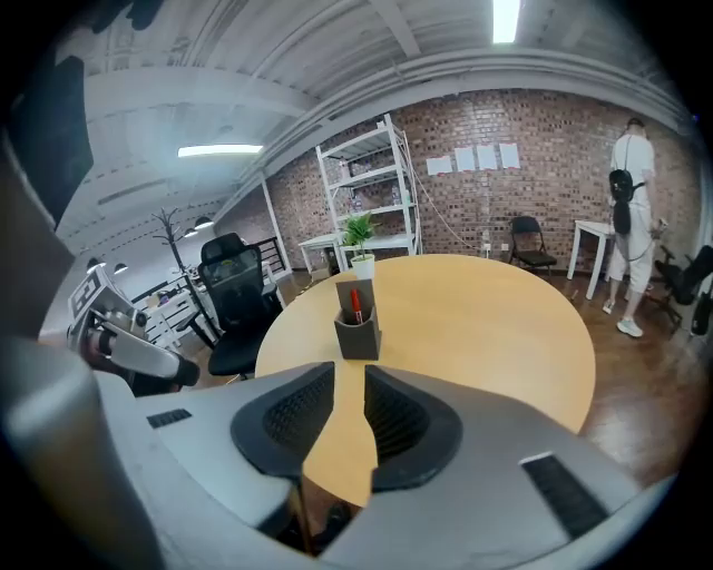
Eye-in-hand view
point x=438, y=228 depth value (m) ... 1.8
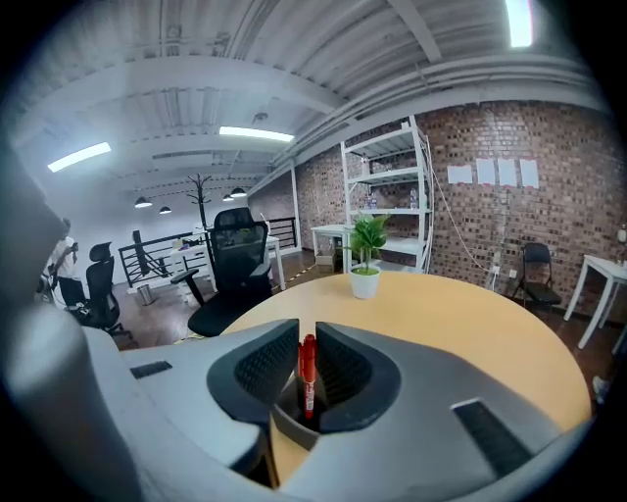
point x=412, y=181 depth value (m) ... 1.5
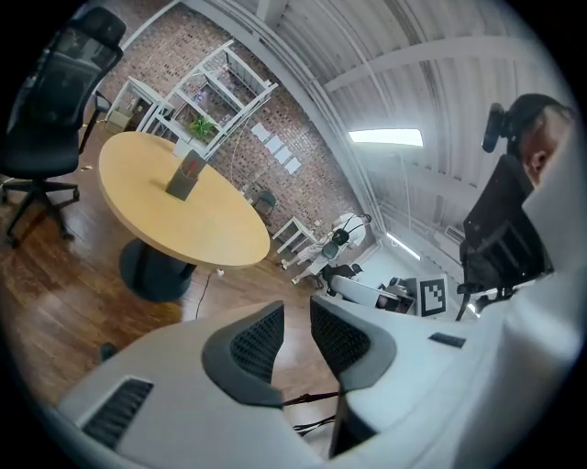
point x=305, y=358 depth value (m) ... 1.1
